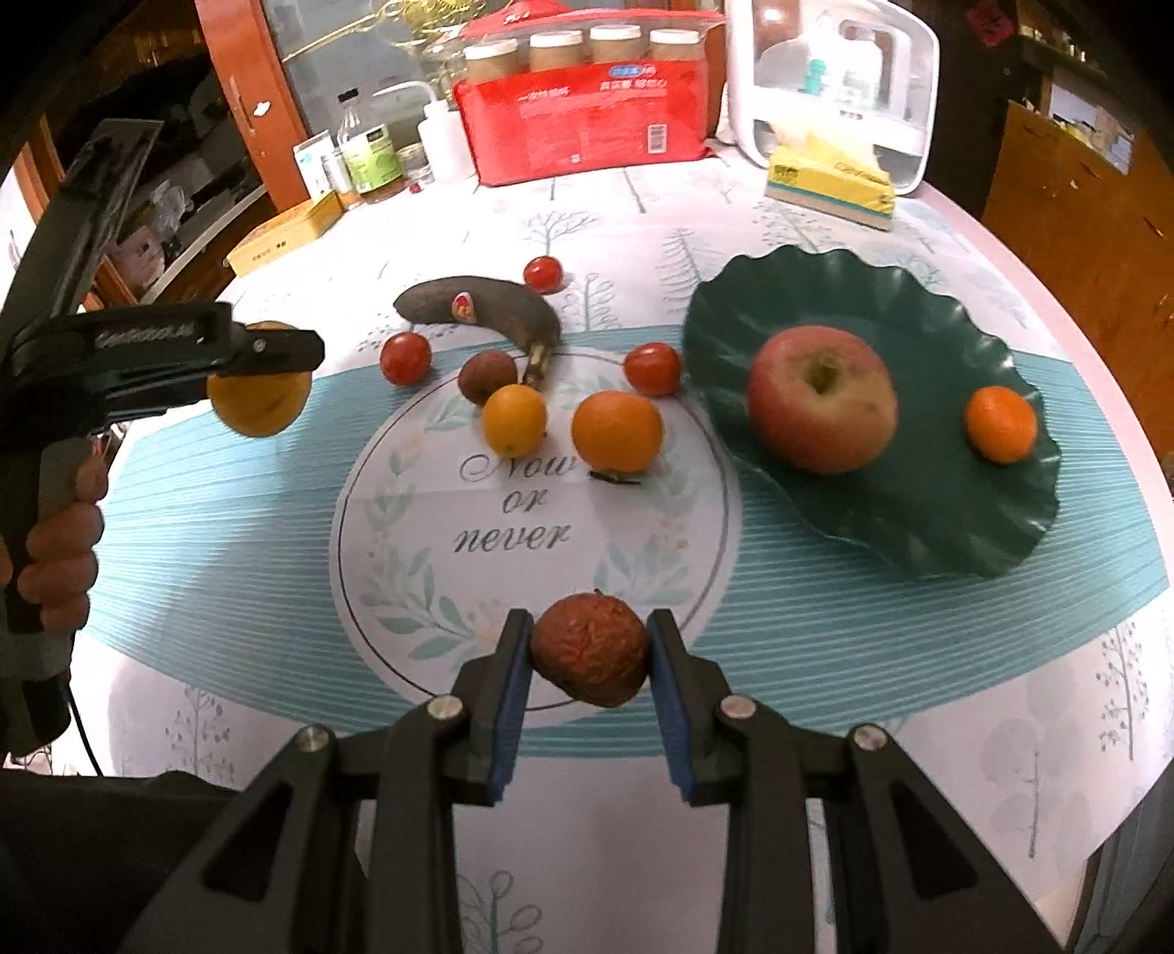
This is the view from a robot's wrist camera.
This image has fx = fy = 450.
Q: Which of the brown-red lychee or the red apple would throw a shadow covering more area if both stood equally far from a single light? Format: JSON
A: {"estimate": "the red apple"}
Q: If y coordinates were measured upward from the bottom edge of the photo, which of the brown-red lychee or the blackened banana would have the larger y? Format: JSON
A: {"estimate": "the blackened banana"}
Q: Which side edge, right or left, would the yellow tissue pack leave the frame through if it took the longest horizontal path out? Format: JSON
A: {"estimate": "left"}
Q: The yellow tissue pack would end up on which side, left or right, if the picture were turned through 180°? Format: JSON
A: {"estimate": "left"}
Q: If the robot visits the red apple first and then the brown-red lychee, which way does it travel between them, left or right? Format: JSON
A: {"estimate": "left"}
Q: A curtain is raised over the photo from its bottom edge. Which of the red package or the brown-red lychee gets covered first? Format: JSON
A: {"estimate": "the brown-red lychee"}
